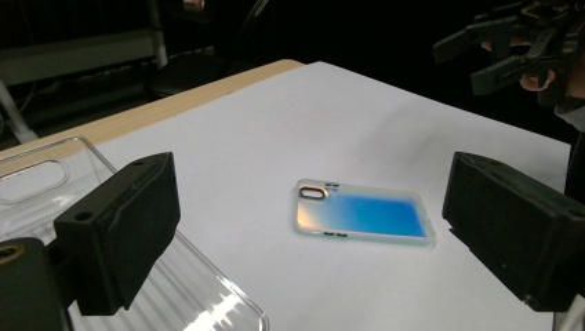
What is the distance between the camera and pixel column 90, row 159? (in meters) 0.292 m
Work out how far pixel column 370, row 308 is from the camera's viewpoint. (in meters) 0.249 m
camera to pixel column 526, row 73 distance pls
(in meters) 0.269 m
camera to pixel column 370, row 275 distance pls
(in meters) 0.274 m
